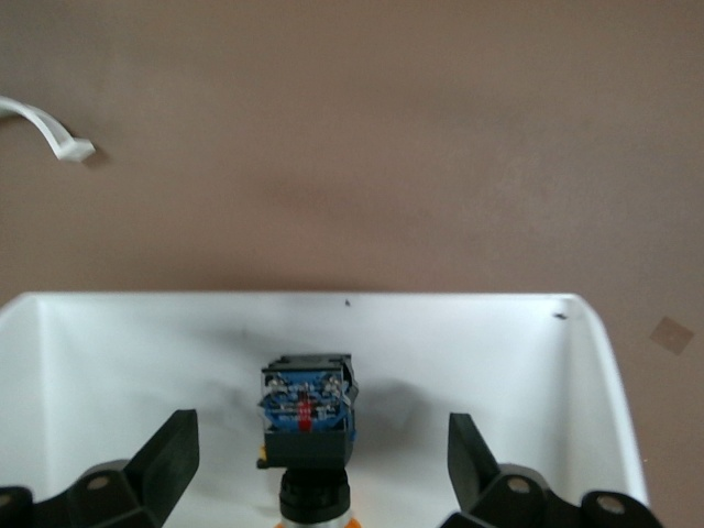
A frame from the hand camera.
[INFO] distance camera to the drawer at (133, 352) (millimetres): 231
[INFO] the yellow button at (309, 402) depth value (millimetres): 184
[INFO] point (314, 290) depth value (millimetres): 408
